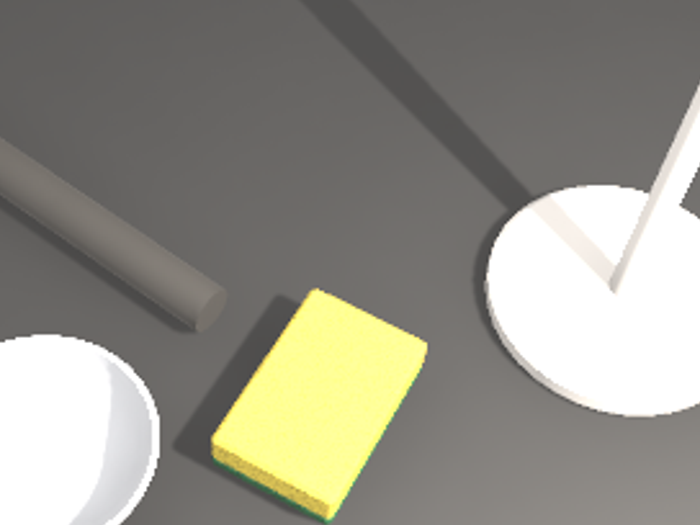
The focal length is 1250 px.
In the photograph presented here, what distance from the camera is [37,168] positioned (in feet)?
2.104

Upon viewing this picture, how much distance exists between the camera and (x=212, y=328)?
62.3 cm

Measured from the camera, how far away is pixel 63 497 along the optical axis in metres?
0.560

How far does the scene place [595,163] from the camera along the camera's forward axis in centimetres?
70.7

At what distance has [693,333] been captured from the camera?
0.630m

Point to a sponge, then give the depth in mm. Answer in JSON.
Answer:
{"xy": [317, 405], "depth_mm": 575}

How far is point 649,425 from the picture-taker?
613 millimetres

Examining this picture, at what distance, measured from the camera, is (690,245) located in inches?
26.04

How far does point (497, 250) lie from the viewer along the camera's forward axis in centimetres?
64.9

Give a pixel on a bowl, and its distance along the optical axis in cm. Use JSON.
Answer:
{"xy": [34, 446], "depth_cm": 57.3}
